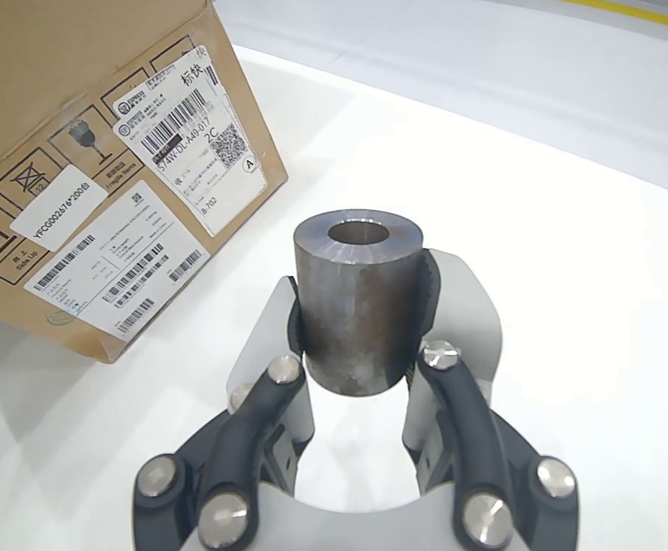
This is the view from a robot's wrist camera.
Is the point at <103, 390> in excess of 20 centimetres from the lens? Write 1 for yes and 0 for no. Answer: 1
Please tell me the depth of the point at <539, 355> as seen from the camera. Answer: 22.1 centimetres
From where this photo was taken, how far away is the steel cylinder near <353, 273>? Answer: 8.9 centimetres
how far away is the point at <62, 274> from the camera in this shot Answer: 24.6 centimetres
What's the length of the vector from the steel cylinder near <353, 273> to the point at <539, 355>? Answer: 19.3 centimetres
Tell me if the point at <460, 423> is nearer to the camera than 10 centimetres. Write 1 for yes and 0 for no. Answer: 1
